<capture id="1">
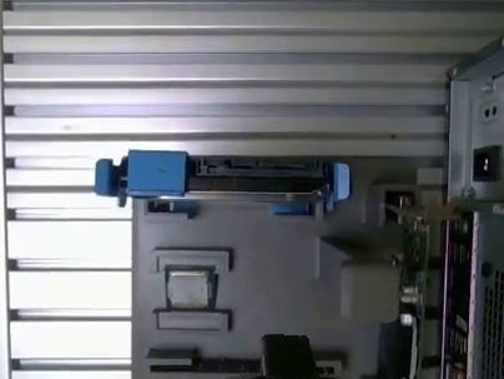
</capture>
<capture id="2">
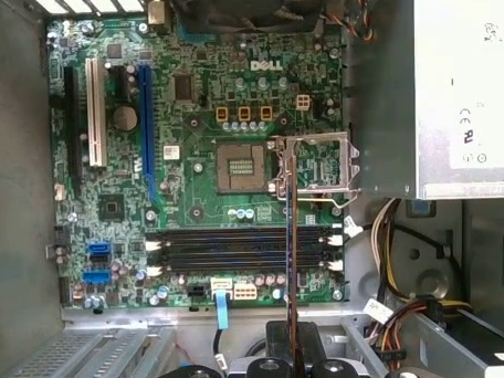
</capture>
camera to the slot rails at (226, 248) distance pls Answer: 36.3 centimetres
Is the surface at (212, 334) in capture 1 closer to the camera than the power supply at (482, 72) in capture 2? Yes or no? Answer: No
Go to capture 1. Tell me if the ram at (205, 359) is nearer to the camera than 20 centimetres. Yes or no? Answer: No
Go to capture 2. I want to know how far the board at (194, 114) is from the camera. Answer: 36.9 centimetres
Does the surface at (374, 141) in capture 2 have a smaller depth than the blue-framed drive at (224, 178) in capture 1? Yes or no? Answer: No
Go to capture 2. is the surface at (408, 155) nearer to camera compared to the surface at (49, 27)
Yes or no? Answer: Yes
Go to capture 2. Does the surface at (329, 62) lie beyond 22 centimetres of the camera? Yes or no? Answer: Yes
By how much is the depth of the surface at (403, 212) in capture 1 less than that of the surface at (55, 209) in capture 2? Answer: 6.3 centimetres
